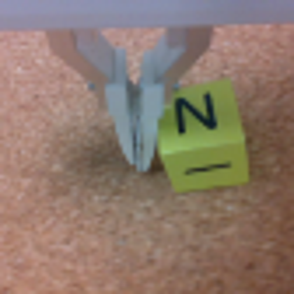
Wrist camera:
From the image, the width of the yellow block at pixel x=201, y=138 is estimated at 36 mm.
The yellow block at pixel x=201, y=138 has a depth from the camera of 158 mm.
